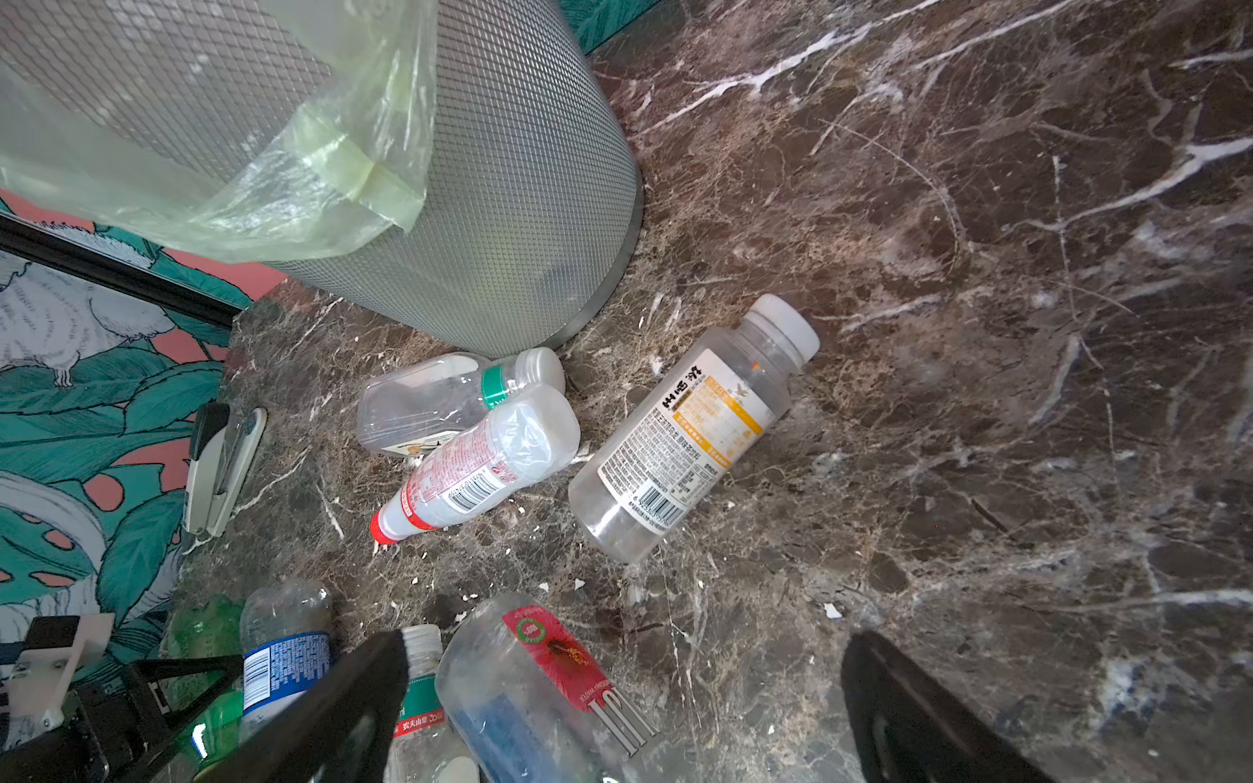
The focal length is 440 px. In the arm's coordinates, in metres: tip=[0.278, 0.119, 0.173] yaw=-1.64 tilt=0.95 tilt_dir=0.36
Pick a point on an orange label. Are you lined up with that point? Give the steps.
Orange label: at (683, 442)
Going straight down, the gripper lands at: (776, 616)
Gap right in the picture: about -0.023 m
Gap up in the picture: about 0.076 m
Picture right, in the arm's axes = (cos(yaw), sin(yaw)) = (cos(-1.64), sin(-1.64)) = (-0.069, -0.998)
Picture up, in the arm's axes = (-sin(yaw), cos(yaw)) = (0.998, -0.069)
Move = gap right * picture right + gap up * picture up = -0.023 * (-0.069, -0.998) + 0.076 * (0.998, -0.069) = (0.077, 0.018) m
New position = tip + move = (0.278, 0.119) + (0.077, 0.018) = (0.355, 0.137) m
Length of the move = sqrt(0.077^2 + 0.018^2) = 0.079 m
Lined up (within 0.02 m)? 0.079 >= 0.02, so no
